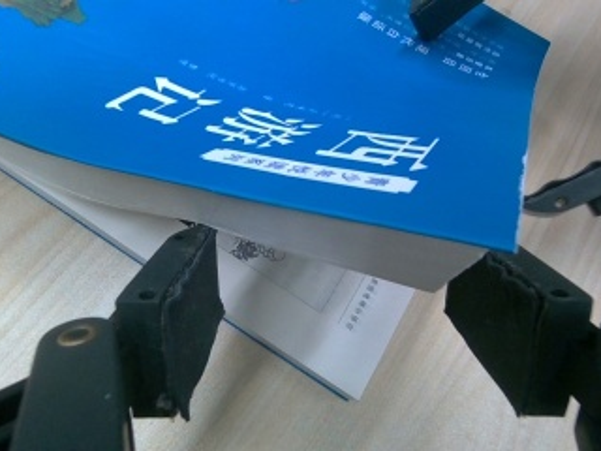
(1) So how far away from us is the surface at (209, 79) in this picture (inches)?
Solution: 5.0
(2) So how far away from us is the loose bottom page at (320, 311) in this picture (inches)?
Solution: 6.1
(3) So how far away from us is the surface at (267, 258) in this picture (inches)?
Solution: 6.3
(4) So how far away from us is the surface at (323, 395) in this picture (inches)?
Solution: 5.7
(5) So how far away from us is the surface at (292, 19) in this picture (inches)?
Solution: 6.5
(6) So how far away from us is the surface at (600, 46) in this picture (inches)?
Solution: 9.0
